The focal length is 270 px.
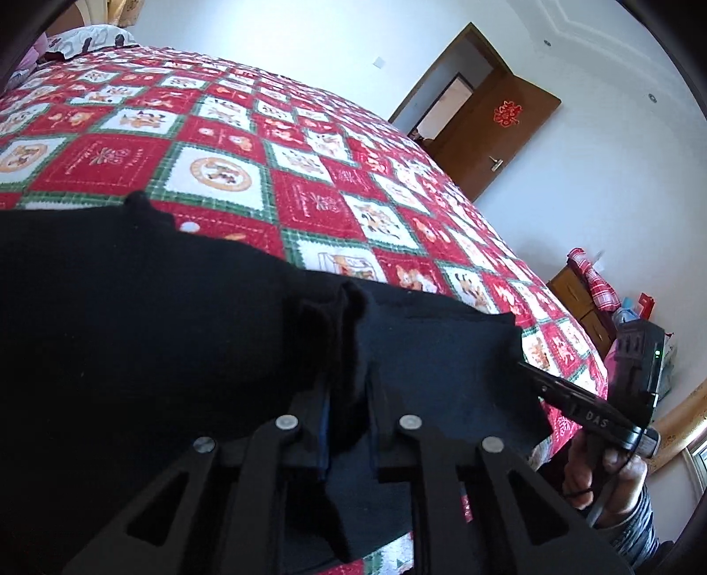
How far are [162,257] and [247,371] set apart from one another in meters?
0.06

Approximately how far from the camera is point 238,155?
0.21 m

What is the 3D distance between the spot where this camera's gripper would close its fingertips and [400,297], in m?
0.07

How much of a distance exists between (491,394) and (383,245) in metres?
0.17

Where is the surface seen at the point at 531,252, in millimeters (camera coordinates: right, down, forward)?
(1625, -435, 1919)

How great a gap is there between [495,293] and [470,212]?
487 millimetres

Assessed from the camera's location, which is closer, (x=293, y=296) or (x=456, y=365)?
(x=293, y=296)

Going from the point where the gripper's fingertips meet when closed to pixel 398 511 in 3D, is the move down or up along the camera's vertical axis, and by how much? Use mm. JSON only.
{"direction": "down", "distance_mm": 62}

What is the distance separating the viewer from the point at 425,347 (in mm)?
169

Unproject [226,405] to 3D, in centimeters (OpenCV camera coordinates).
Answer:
(-4.5, 3.9, 9.1)

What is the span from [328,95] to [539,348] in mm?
1365

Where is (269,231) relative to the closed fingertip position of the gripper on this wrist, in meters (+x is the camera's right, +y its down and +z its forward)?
(-0.049, -0.081, 0.039)

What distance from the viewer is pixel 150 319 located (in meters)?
0.08

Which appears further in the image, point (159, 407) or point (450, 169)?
point (450, 169)

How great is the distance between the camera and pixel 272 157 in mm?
250

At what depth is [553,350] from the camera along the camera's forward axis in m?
0.30

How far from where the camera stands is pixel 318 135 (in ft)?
1.38

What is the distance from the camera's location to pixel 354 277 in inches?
7.16

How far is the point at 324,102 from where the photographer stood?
2.484 ft

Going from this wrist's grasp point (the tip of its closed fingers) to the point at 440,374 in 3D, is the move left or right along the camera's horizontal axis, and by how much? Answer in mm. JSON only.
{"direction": "right", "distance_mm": 63}

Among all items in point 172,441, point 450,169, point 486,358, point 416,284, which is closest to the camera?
point 172,441

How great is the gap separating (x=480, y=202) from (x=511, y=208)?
1.173 feet

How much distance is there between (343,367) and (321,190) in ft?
0.68

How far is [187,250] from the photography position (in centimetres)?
10.2

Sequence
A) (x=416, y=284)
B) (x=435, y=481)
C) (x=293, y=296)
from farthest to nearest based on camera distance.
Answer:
1. (x=416, y=284)
2. (x=293, y=296)
3. (x=435, y=481)

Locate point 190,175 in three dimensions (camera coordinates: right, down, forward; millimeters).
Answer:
(-109, -89, 153)

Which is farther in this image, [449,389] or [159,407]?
[449,389]
